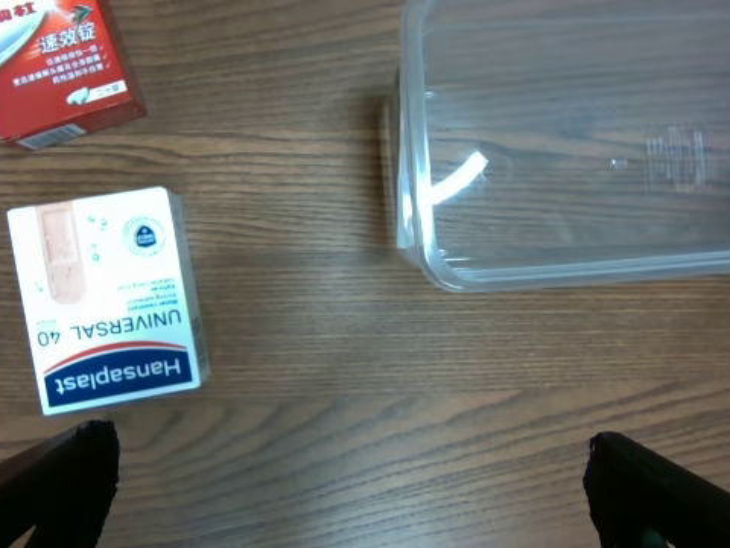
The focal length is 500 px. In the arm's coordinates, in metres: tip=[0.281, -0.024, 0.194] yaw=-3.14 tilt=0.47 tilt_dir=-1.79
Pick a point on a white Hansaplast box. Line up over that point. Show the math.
White Hansaplast box: pixel (99, 245)
Where the gripper would land: (310, 331)
Offset right in the image ≈ -0.110 m
Offset up in the image ≈ 0.048 m
Image right, in the arm's axes = (cos(yaw), sin(yaw)) = (cos(-3.14), sin(-3.14)) = (-1.000, -0.002)
Image up, in the arm's axes = (-sin(yaw), cos(yaw)) = (0.002, -1.000)
Move = offset right × image right + offset up × image up = -0.110 × (-1.000, -0.002) + 0.048 × (0.002, -1.000) = (0.110, -0.048) m
New position = tip + move = (0.281, -0.024) + (0.110, -0.048) = (0.391, -0.072) m
Length of the move = √(0.110² + (-0.048)²) = 0.120 m
Lined up to begin with (within 0.02 m)? 0.120 ≥ 0.02, so no
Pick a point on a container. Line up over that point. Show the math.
Container: pixel (607, 160)
Where the gripper would land: (310, 331)
Offset right in the image ≈ 0.190 m
Offset up in the image ≈ 0.110 m
Image right, in the arm's axes = (cos(yaw), sin(yaw)) = (cos(-3.14), sin(-3.14)) = (-1.000, -0.002)
Image up, in the arm's axes = (-sin(yaw), cos(yaw)) = (0.002, -1.000)
Move = offset right × image right + offset up × image up = 0.190 × (-1.000, -0.002) + 0.110 × (0.002, -1.000) = (-0.190, -0.110) m
New position = tip + move = (0.281, -0.024) + (-0.190, -0.110) = (0.091, -0.134) m
Length of the move = √((-0.190)² + (-0.110)²) = 0.220 m
Lined up to begin with (within 0.02 m)? 0.220 ≥ 0.02, so no
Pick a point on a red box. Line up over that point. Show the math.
Red box: pixel (41, 44)
Where the gripper would land: (310, 331)
Offset right in the image ≈ -0.141 m
Offset up in the image ≈ 0.151 m
Image right, in the arm's axes = (cos(yaw), sin(yaw)) = (cos(-3.14), sin(-3.14)) = (-1.000, -0.002)
Image up, in the arm's axes = (-sin(yaw), cos(yaw)) = (0.002, -1.000)
Move = offset right × image right + offset up × image up = -0.141 × (-1.000, -0.002) + 0.151 × (0.002, -1.000) = (0.141, -0.151) m
New position = tip + move = (0.281, -0.024) + (0.141, -0.151) = (0.422, -0.175) m
Length of the move = √(0.141² + (-0.151)²) = 0.207 m
Lined up to begin with (within 0.02 m)? 0.207 ≥ 0.02, so no
